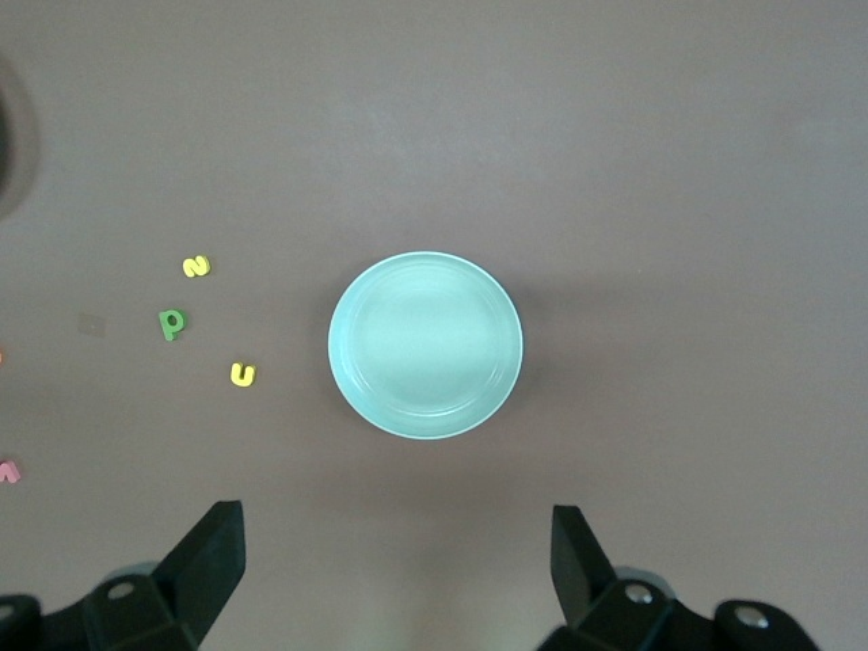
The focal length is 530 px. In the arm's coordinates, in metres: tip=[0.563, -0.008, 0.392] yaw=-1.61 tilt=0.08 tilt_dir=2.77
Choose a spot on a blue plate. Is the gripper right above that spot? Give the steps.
Blue plate: at (426, 328)
Where the gripper would land: (433, 313)
Offset right in the image ~ -0.007 m
Offset up in the image ~ -0.016 m
Image right, in the arm's axes = (cos(yaw), sin(yaw)) = (cos(-1.61), sin(-1.61)) = (-0.039, -0.999)
Image up, in the arm's axes = (-sin(yaw), cos(yaw)) = (0.999, -0.039)
Move = offset right * image right + offset up * image up = -0.007 * (-0.039, -0.999) + (-0.016) * (0.999, -0.039) = (-0.016, 0.008) m
Goal = tip + move = (0.563, -0.008) + (-0.016, 0.008) = (0.547, 0.000) m
Length of the move = sqrt((-0.016)**2 + 0.008**2) = 0.018 m
Lined up (within 0.02 m)? 0.018 < 0.02, so yes
